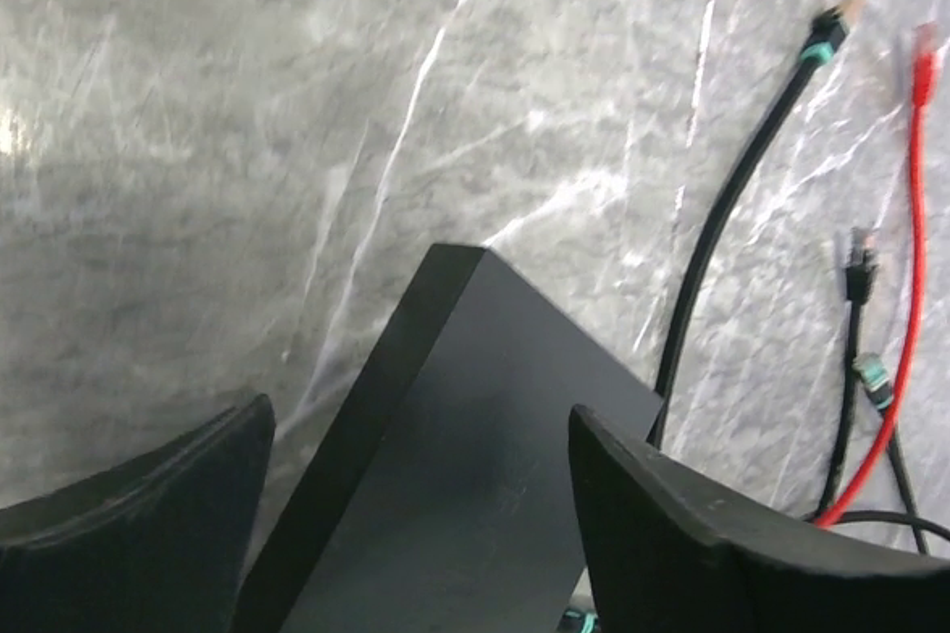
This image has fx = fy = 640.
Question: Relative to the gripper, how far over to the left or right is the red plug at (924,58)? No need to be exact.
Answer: Maybe 27cm right.

